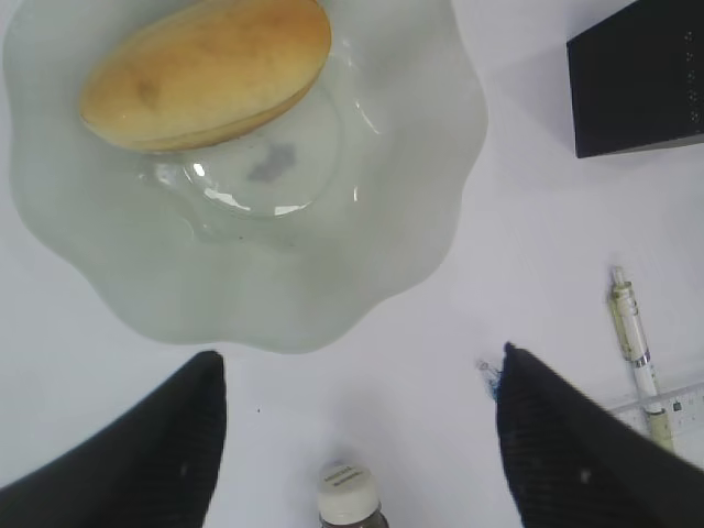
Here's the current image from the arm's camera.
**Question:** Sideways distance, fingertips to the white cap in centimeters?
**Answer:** left by 0.6 cm

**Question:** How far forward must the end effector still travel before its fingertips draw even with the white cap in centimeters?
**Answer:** 11.2 cm

